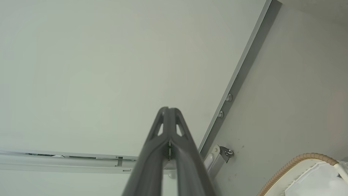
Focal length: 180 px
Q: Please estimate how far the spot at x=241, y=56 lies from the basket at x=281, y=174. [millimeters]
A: 448 mm
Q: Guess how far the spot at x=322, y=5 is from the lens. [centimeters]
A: 24.4 cm
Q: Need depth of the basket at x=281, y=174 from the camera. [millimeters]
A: 405 mm
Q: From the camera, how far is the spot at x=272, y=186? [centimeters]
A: 42.5 cm
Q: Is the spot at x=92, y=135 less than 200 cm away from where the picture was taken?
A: Yep
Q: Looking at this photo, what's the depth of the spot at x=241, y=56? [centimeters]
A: 70.9 cm
